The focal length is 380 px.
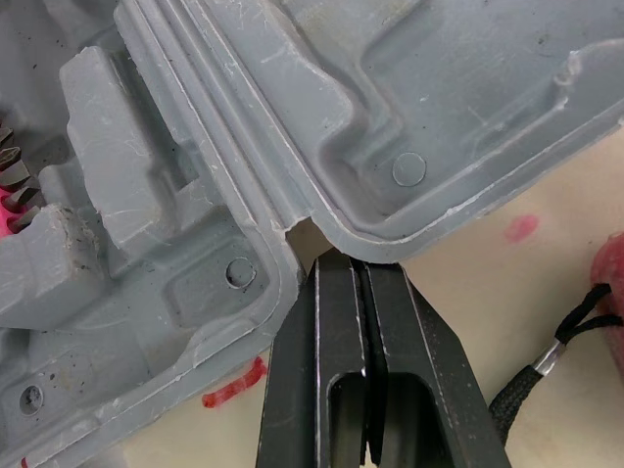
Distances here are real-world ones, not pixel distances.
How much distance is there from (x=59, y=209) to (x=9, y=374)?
0.054m

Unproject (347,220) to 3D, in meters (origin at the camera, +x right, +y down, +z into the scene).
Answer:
(0.008, -0.003, 0.087)

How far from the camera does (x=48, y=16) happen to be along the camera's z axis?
0.142 meters

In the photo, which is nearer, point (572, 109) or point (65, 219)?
point (572, 109)

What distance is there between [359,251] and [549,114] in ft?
0.160

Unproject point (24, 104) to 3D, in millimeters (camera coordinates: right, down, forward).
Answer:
(-105, -47, 137)

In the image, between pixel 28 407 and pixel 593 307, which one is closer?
pixel 593 307

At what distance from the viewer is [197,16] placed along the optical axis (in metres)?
0.107

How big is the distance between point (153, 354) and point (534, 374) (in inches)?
3.88

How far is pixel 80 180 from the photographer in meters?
0.120

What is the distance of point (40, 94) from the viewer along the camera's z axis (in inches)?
5.33

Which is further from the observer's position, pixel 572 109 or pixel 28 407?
pixel 28 407

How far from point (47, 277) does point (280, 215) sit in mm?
67

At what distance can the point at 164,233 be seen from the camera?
0.102 metres

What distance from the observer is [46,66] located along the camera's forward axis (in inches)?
5.40

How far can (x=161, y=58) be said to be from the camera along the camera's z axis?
0.106m

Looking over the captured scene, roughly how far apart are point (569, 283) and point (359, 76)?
7.6 centimetres

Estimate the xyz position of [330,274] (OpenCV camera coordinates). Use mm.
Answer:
(4, 9, 82)

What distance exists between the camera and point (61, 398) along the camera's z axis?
4.28 inches

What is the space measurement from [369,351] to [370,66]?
79 mm

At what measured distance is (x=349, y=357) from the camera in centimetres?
6.0
